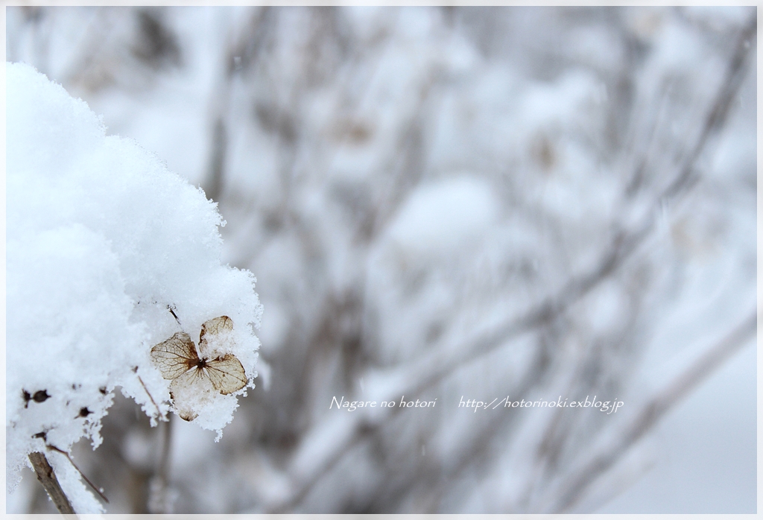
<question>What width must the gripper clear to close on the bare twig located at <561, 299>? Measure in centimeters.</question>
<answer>0.9 cm.</answer>
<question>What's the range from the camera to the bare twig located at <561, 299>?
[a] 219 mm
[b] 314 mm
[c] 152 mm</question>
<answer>b</answer>
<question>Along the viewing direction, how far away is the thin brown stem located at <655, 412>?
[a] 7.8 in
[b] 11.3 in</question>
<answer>b</answer>
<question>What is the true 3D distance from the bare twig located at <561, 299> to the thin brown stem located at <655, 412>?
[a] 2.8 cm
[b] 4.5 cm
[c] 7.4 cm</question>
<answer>c</answer>
